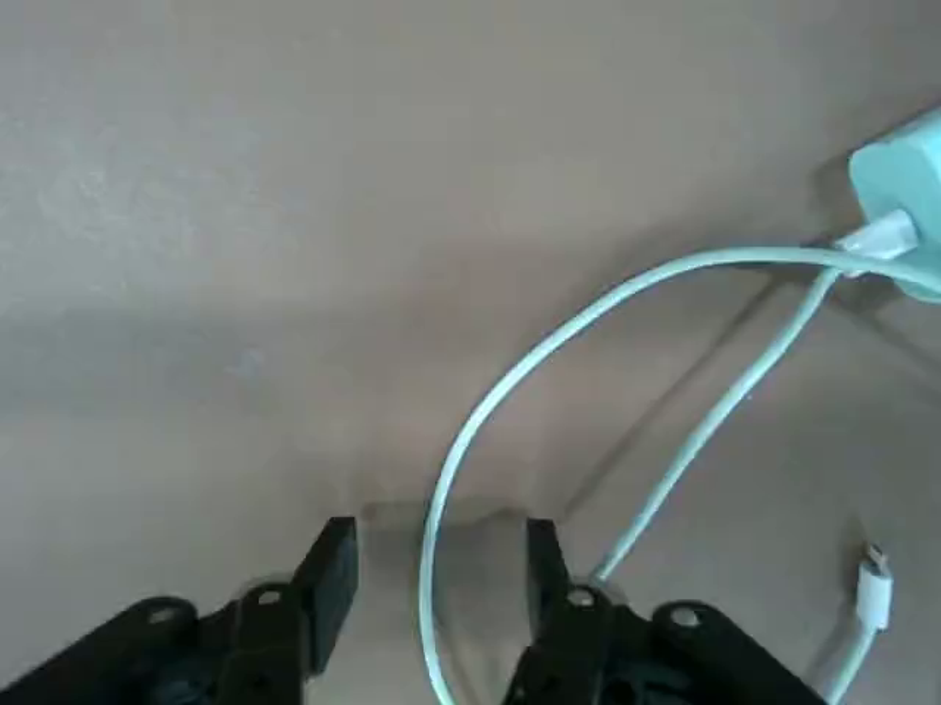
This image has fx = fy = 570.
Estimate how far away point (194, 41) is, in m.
0.141
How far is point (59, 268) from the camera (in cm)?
15.2
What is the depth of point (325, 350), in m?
0.156
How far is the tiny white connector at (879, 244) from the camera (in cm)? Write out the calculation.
True size ≈ 1.0 cm
Endpoints: (869, 222), (887, 259)
Apparent size = √((887 − 869)² + (259 − 222)²) = 41 px
Distance = focal length × true size ÷ apparent size = 570 × 1.0 ÷ 41 = 13.9 cm
